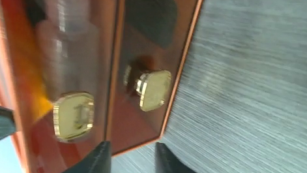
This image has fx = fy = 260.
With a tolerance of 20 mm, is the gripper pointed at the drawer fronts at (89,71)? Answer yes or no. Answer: no
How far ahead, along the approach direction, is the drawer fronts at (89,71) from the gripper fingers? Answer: 5.8 cm
